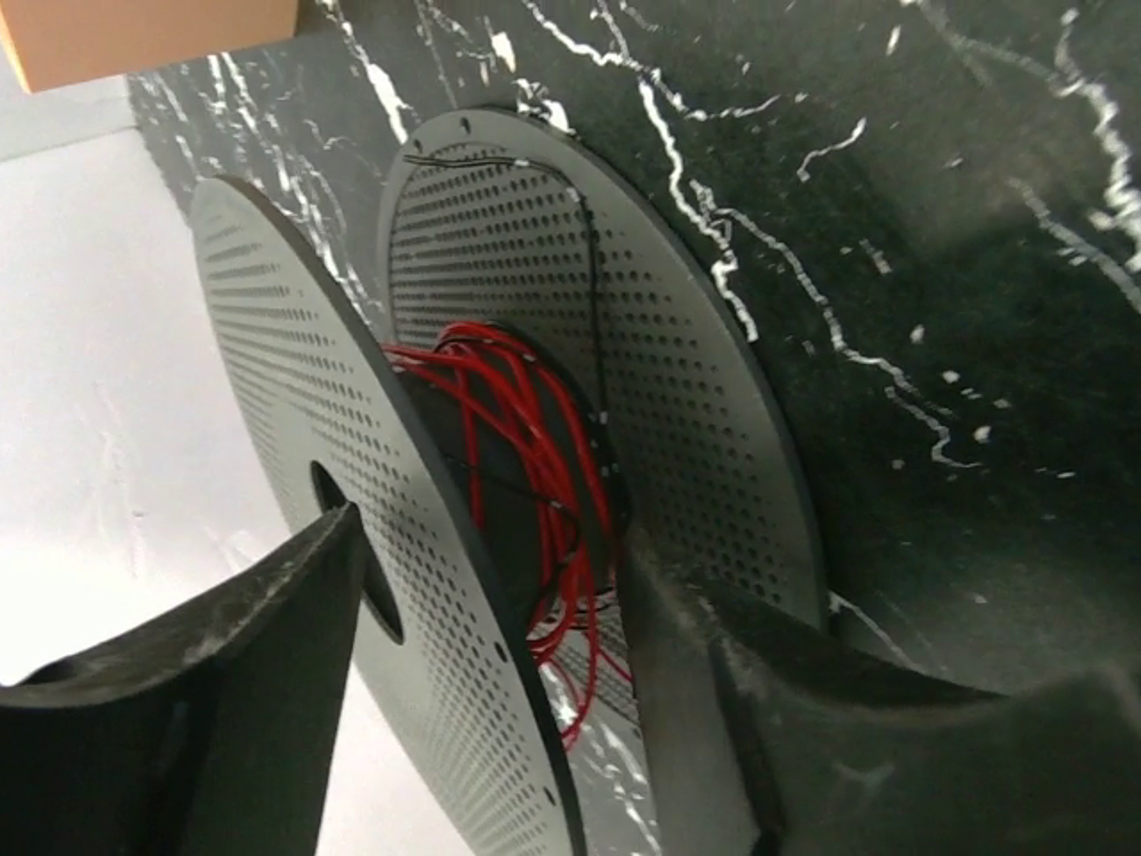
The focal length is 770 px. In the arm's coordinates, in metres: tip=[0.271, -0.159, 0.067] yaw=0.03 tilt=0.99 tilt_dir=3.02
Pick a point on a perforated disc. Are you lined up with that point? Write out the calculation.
Perforated disc: at (482, 230)
Spot straight below the gripper: (485, 527)
Gap right in the image ≈ -0.080 m
Gap up in the image ≈ 0.012 m
Image right, in the arm's axes = (cos(yaw), sin(yaw)) = (cos(0.03), sin(0.03)) = (1.000, 0.030)
Image up, in the arm's axes = (-sin(yaw), cos(yaw)) = (-0.030, 1.000)
Move = gap right × image right + gap up × image up = -0.080 × (1.000, 0.030) + 0.012 × (-0.030, 1.000) = (-0.080, 0.010) m
Goal = tip + move = (0.271, -0.159) + (-0.080, 0.010) = (0.191, -0.149) m
Distance to move = √((-0.080)² + 0.010²) = 0.081 m
Lined up (within 0.02 m)? 0.081 ≥ 0.02, so no
